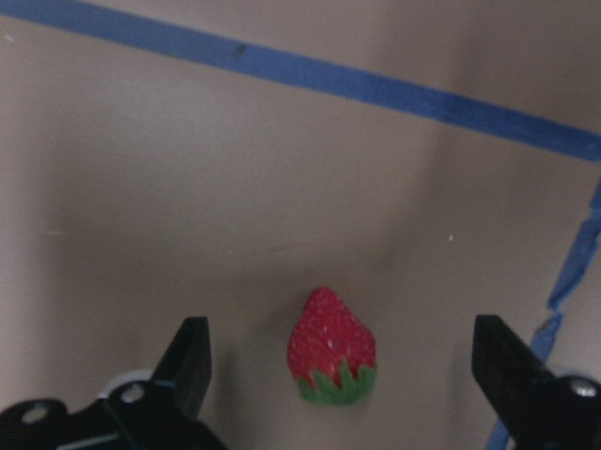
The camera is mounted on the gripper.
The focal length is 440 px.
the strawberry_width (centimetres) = 3.1
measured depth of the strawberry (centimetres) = 14.7
